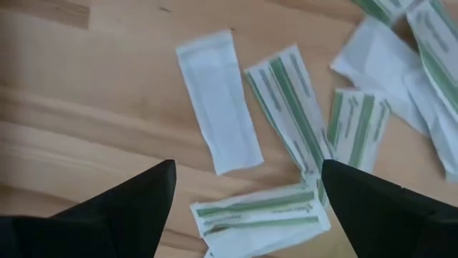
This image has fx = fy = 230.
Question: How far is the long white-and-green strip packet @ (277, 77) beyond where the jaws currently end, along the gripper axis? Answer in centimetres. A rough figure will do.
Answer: That'd be 5 centimetres.

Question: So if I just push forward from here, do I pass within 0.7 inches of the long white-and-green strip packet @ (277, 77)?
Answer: no

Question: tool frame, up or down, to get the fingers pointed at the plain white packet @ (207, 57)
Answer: Move the gripper up.

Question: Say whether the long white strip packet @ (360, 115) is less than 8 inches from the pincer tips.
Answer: yes

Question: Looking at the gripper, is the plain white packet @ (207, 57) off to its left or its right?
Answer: From what I can see, left.

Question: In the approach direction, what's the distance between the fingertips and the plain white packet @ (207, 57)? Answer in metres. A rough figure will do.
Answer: 0.05 metres in the pointing direction.

